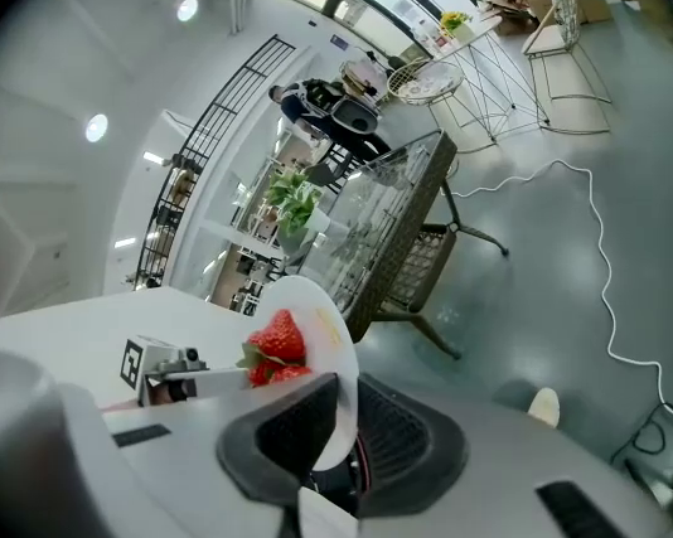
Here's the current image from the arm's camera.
How far are the surface at (212, 180) and the surface at (217, 250) from each other, in m? Round it.
1.9 m.
Checking: how far is the surface at (475, 219) from my camera right now, in m? Round it.
0.9 m.
What's the camera's distance to the surface at (421, 353), in m? Round it.
0.8 m.
